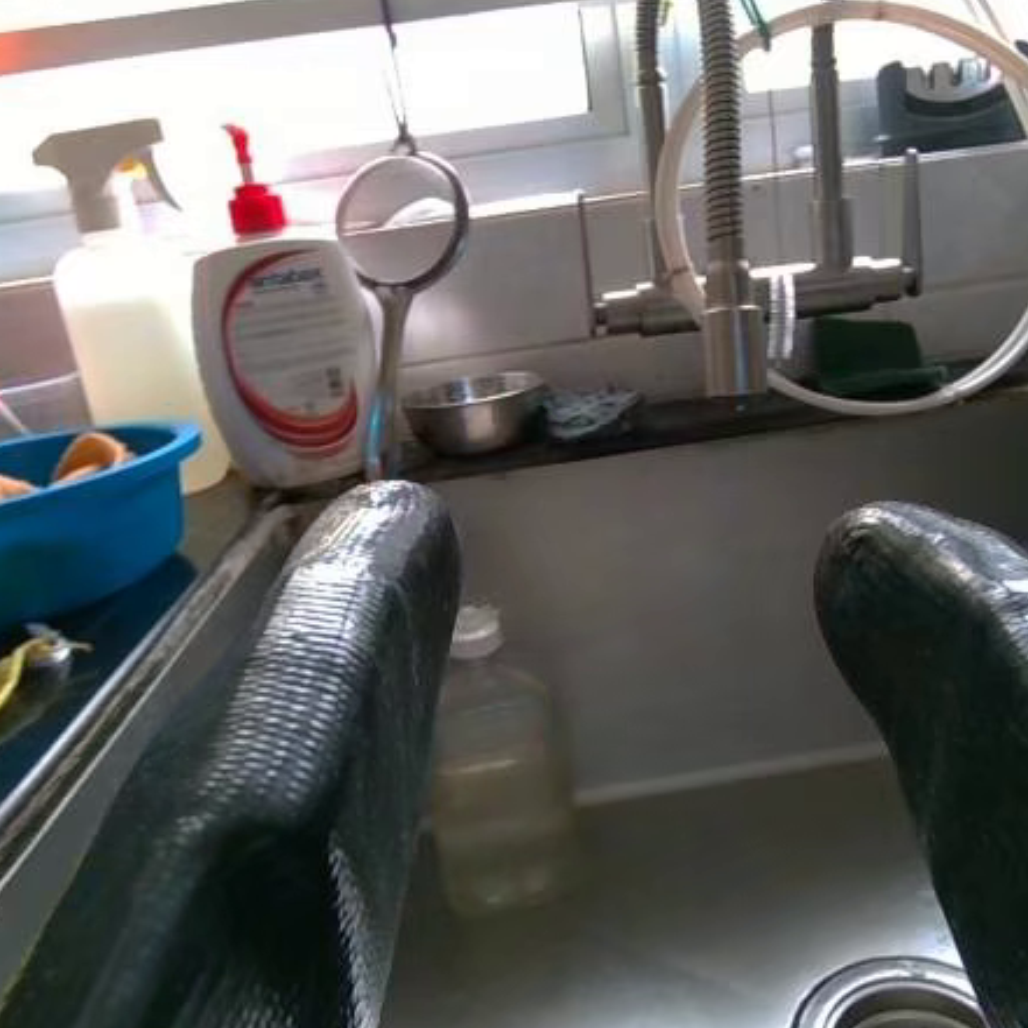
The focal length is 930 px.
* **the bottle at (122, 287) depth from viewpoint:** 50.7 cm
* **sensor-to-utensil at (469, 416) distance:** 51.1 cm
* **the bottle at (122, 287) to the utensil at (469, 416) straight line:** 20.2 cm
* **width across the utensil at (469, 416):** 7.3 cm
